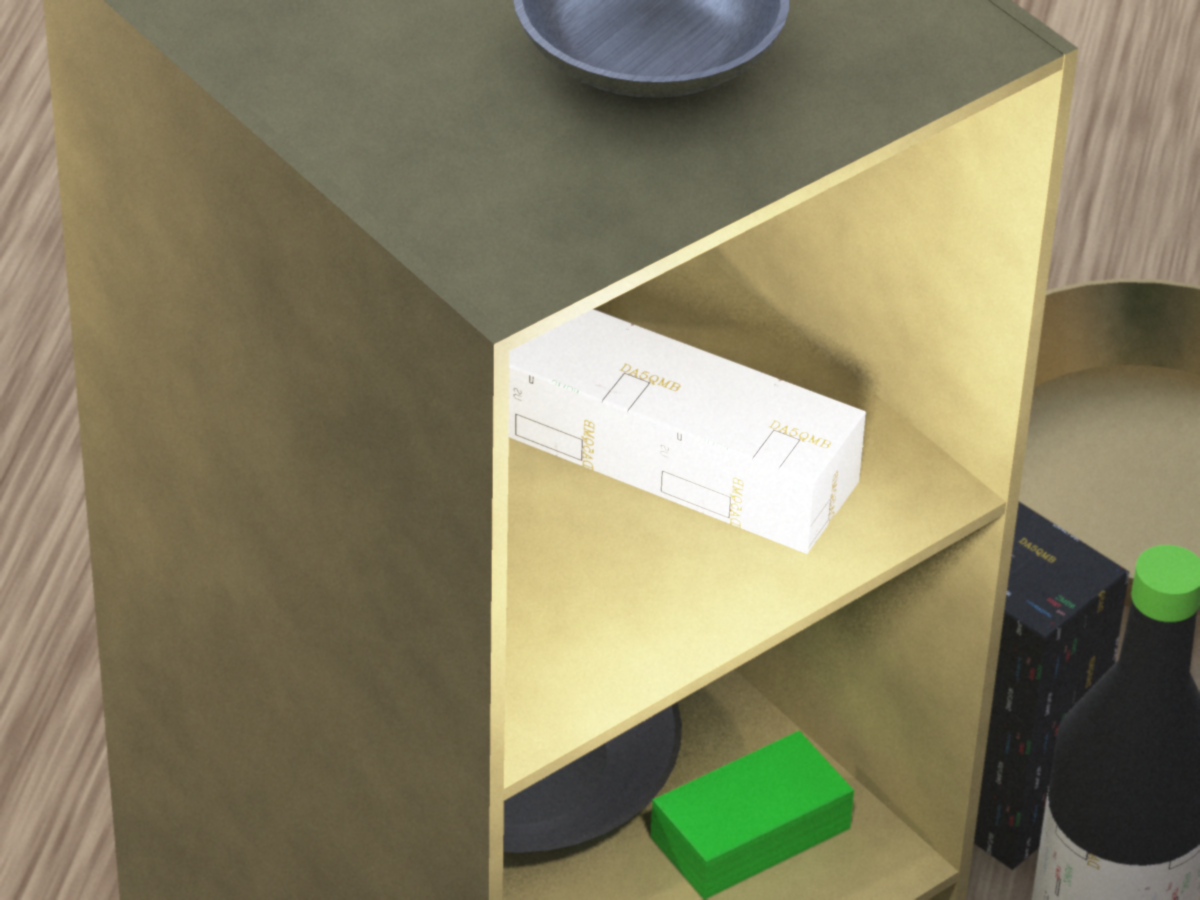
Q: Camera distance of the block @ column 751, row 814, in m? Tell me briefly.
A: In camera coordinates, the block @ column 751, row 814 has a depth of 1.74 metres.
Q: Camera distance of the box @ column 687, row 426, in m? Tell me briefly.
A: In camera coordinates, the box @ column 687, row 426 has a depth of 1.57 metres.
Q: Camera distance of the spot at column 352, row 105, in m? Tell me briefly.
A: In camera coordinates, the spot at column 352, row 105 has a depth of 1.42 metres.
